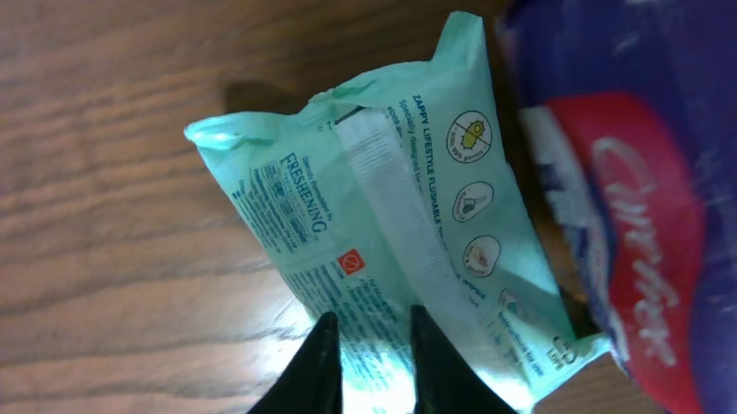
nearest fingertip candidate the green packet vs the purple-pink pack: the green packet
